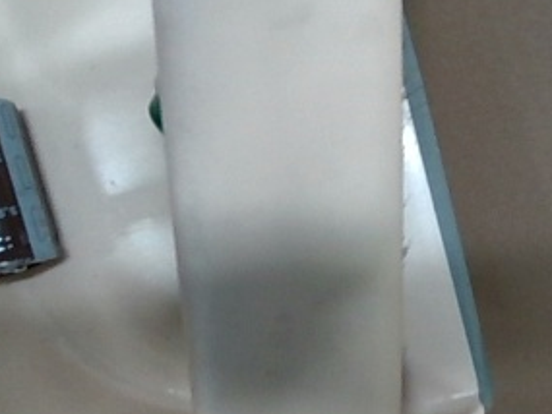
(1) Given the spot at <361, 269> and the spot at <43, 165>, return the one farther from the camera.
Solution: The spot at <43, 165> is deeper.
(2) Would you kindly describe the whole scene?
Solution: A large, pale, blurry object runs down the middle of the view, in front of a shiny whitish surface. At the left edge is a dark brown item with a grey-blue stripe and light markings, and a bit of green peeks out beside the pale object. On the right, a slanted blue-grey edge borders a plain brownish area.
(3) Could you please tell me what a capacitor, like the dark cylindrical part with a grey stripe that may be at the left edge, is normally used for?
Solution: Storing electrical charge
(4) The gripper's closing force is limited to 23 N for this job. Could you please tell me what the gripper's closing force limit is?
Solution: 23 N
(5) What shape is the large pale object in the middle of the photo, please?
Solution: It looks like a long, roughly rectangular block with fairly straight sides.
